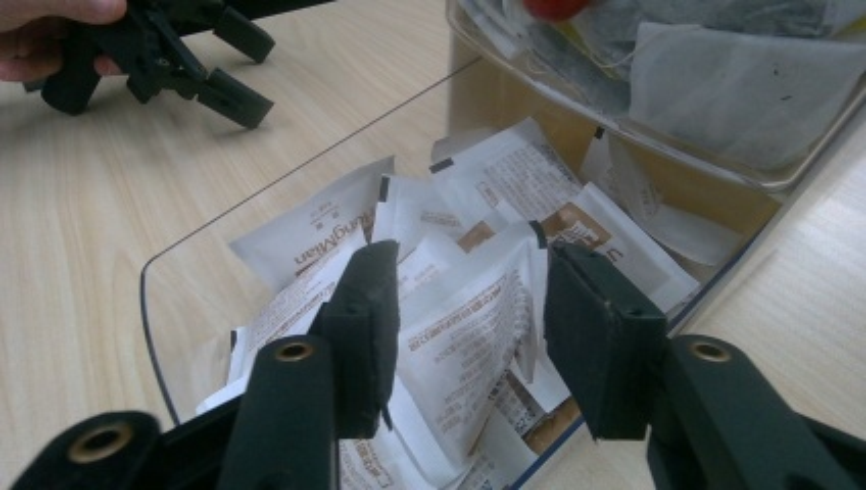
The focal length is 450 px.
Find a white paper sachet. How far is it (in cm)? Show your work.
Pixel: (286, 243)
Endpoints: (251, 268), (377, 193)
Size in the image = sqrt((377 - 251)^2 + (268 - 193)^2) = 147 px
Physical size: about 5.5 cm
Depth = focal length * physical size / size in the image = 450 * 5.5 / 147 = 16.8 cm
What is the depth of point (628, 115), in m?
0.110
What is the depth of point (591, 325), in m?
0.077
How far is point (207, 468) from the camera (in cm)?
6.2
